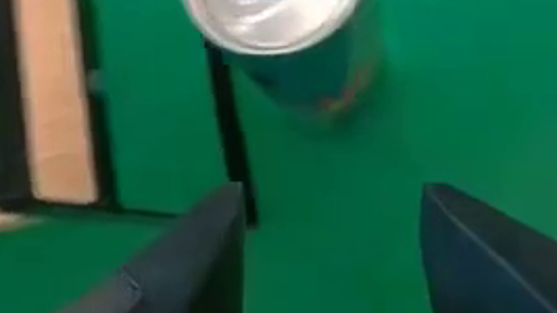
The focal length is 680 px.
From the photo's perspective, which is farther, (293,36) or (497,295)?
(293,36)

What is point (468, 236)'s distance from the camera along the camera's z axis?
0.281 feet

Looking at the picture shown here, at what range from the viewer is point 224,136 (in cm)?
33.0

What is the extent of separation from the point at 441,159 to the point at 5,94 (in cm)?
20.6

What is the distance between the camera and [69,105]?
0.182m

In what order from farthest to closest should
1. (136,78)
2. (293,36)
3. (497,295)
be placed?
(136,78) > (293,36) > (497,295)

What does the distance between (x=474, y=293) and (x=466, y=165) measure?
22.6 centimetres

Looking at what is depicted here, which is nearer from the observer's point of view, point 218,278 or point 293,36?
point 218,278

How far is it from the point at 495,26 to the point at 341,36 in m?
0.144

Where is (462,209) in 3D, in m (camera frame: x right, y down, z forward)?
(0.025, 0.007, 0.094)

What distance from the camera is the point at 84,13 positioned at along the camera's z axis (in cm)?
19.1

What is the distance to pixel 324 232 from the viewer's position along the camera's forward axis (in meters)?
0.313

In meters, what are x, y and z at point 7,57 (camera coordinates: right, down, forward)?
(-0.061, -0.022, 0.151)

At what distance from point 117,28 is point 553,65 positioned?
0.707ft

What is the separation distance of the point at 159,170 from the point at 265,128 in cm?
5.7

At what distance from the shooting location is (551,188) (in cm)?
29.3

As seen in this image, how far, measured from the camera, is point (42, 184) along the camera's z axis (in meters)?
0.180

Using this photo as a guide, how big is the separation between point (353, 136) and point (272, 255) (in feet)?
0.218

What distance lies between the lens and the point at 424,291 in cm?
29.9

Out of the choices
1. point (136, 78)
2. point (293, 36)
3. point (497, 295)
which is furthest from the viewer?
point (136, 78)

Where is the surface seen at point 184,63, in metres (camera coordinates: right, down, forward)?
(-0.047, -0.047, 0.340)

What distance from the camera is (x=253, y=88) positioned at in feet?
1.086
